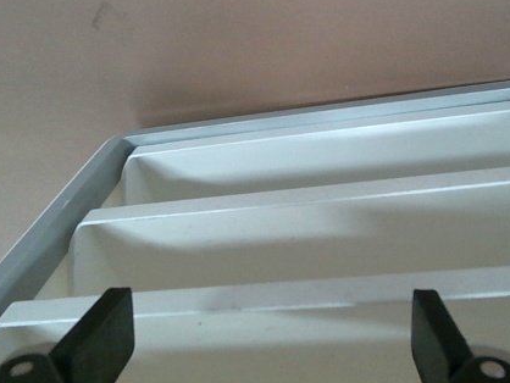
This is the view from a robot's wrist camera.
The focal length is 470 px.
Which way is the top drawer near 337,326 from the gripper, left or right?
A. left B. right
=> B.
